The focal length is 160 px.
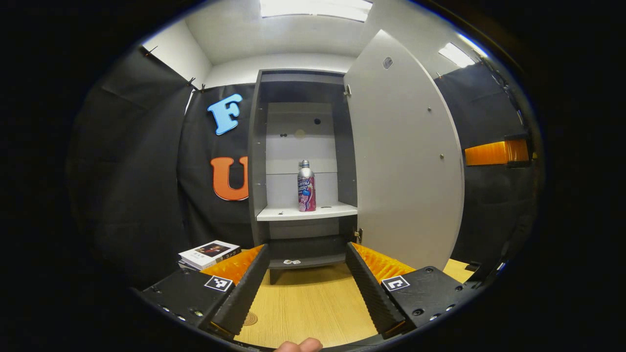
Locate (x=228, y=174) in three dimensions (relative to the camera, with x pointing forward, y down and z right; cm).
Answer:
(80.8, -1.6, -47.4)

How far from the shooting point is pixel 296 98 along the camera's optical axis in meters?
0.671

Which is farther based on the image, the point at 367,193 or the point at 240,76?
the point at 240,76

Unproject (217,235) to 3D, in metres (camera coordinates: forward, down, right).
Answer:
(0.756, 0.399, -0.564)

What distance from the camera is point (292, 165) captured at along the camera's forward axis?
725mm

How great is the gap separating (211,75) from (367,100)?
64.59 inches

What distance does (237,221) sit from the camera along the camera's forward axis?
77.8cm

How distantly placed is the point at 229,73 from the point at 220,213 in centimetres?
144.2

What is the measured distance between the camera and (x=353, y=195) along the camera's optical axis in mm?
559

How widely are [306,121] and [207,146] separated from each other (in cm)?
62.9

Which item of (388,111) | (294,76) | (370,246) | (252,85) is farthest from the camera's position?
(252,85)

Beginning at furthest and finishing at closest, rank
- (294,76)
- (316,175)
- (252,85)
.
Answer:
(252,85), (316,175), (294,76)

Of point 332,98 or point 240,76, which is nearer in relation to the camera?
point 332,98

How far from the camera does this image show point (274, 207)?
64.5cm

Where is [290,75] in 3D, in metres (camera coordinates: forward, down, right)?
(0.487, -0.451, -0.081)

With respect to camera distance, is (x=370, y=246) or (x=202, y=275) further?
(x=370, y=246)

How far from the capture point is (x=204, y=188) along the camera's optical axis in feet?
2.492

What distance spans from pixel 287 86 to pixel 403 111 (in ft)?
1.581

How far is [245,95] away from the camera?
2.993 ft

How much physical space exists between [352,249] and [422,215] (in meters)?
0.172

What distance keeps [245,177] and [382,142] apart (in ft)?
2.409

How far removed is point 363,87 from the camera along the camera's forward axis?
384mm

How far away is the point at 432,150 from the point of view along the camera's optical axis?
0.626ft
